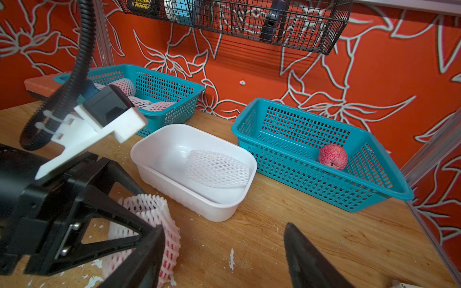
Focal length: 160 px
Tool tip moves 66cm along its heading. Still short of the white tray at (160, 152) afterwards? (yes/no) No
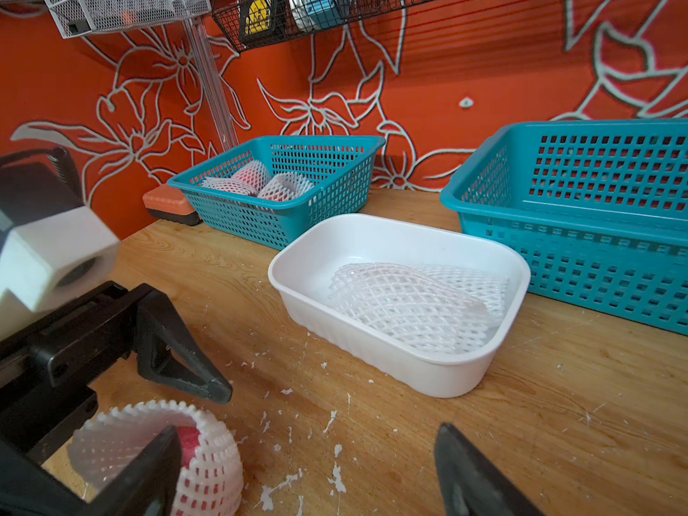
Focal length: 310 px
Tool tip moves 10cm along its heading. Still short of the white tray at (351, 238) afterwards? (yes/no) Yes
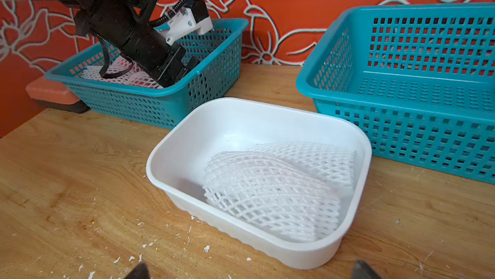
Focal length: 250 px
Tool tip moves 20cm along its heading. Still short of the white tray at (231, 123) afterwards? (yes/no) Yes
